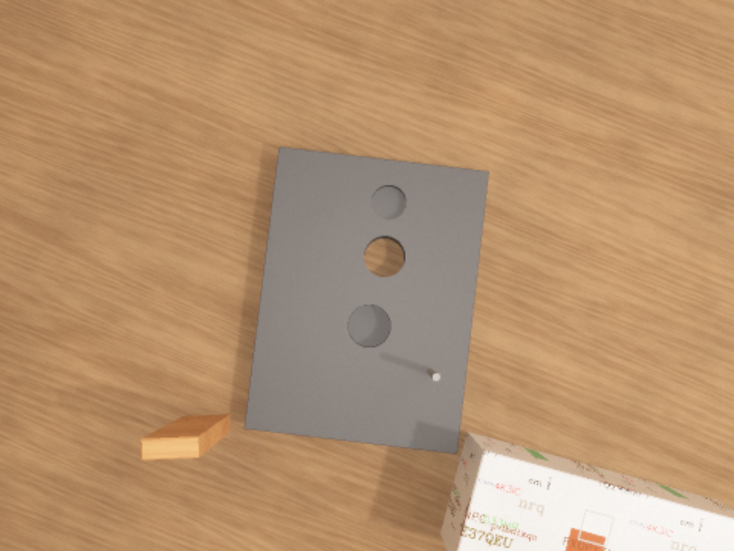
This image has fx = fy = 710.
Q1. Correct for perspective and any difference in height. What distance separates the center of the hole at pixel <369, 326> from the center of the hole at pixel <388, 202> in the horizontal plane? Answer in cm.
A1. 7

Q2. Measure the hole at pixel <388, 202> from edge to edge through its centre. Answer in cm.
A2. 2

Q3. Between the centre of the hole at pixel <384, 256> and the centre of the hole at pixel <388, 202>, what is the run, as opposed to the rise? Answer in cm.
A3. 3

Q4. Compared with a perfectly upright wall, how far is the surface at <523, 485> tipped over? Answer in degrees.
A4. 90

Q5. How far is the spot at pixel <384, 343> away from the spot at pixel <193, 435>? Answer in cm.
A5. 12

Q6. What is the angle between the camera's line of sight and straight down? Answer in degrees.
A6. 3

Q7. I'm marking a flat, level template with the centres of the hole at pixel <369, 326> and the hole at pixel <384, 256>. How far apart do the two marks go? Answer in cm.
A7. 4

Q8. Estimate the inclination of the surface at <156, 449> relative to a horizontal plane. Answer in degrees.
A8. 0

